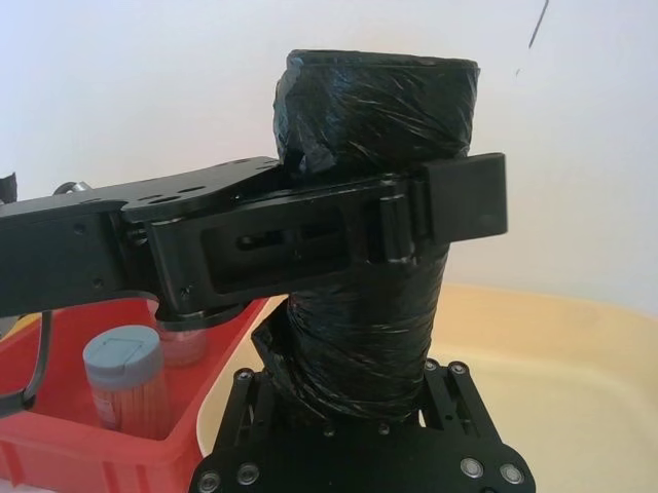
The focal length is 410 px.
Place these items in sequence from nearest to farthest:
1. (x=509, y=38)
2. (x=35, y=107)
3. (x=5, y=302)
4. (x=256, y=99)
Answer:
(x=5, y=302) → (x=509, y=38) → (x=256, y=99) → (x=35, y=107)

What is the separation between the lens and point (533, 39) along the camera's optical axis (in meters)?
0.372

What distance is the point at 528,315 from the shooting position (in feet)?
1.334

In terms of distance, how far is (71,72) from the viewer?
1.534ft

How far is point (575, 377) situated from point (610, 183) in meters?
0.199

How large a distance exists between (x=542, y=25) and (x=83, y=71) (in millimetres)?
488

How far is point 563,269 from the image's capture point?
449 millimetres

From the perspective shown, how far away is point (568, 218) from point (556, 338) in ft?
0.416

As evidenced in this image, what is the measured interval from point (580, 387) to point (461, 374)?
1.085 feet

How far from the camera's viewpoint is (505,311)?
0.409 meters

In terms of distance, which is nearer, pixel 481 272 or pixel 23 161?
pixel 481 272

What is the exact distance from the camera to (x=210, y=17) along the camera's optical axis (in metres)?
0.416

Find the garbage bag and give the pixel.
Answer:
[375, 103]

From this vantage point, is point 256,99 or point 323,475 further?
point 256,99

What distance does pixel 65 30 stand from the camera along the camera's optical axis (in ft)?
1.480

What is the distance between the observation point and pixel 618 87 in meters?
0.376

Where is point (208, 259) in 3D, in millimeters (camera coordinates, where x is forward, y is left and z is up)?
(92, 28, -3)

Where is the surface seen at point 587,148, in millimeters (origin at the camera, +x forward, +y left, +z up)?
(399, -256, 97)
